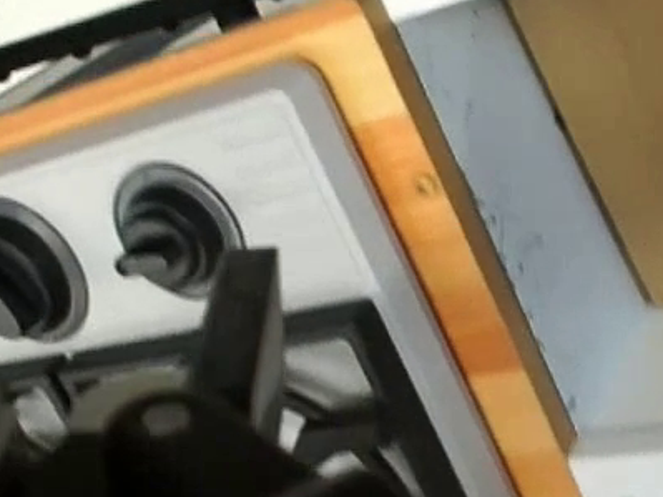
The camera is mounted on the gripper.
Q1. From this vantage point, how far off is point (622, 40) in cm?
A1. Estimated at 42.5 centimetres.

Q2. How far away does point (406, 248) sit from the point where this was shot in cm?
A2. About 40.3 centimetres from the camera.

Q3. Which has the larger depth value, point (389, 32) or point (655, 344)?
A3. Point (655, 344), by depth.

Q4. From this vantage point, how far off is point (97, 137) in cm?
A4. I'd estimate 42.4 centimetres.

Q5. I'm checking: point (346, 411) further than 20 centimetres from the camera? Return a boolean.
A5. True

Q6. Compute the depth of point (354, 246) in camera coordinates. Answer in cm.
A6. Roughly 39.3 centimetres.

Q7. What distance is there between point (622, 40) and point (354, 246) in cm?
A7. About 12.5 centimetres apart.

